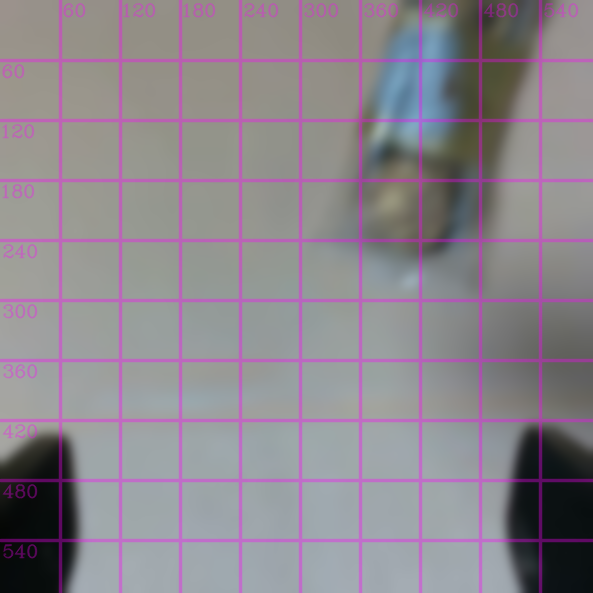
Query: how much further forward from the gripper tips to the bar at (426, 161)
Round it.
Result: Still 14 centimetres.
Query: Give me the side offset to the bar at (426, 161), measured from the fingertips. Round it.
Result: Estimate: 6 centimetres to the right.
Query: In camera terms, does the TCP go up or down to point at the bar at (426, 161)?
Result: Move up in the image.
